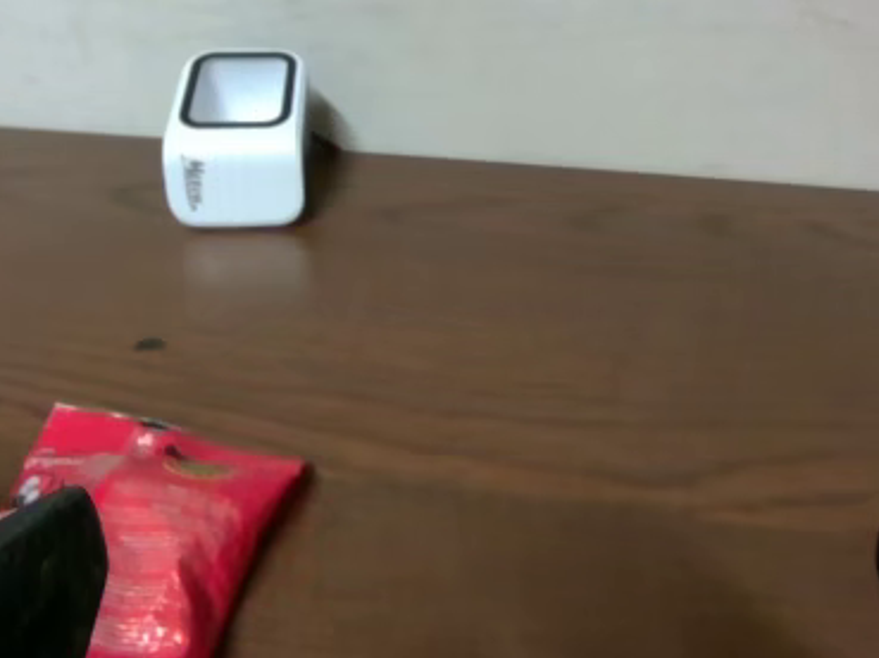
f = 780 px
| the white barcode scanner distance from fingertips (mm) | 428 |
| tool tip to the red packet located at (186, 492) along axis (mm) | 141 |
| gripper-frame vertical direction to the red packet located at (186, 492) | down |
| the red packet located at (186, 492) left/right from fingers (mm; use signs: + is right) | -103 |
